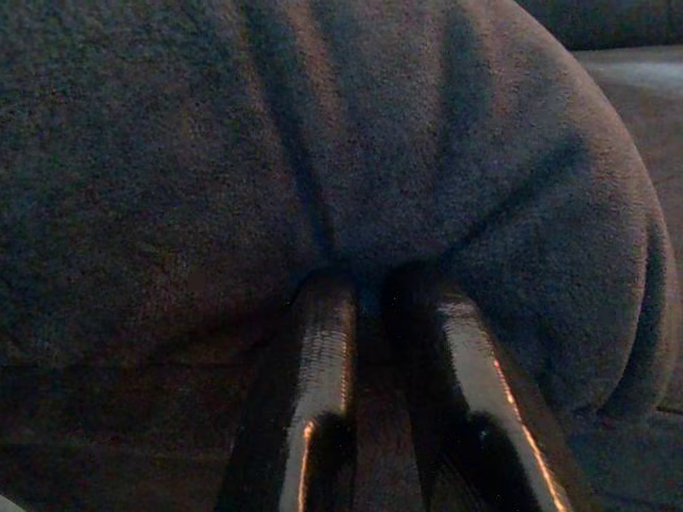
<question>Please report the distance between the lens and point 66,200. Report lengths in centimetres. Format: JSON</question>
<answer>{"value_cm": 7.1}</answer>
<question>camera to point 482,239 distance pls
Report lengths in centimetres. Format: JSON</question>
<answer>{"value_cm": 9.6}</answer>
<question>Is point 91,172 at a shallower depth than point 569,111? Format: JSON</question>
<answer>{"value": true}</answer>
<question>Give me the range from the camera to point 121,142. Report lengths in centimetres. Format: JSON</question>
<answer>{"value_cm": 7.1}</answer>
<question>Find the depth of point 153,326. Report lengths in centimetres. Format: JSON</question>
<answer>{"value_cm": 8.6}</answer>
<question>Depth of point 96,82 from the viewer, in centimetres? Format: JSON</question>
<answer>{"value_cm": 6.8}</answer>
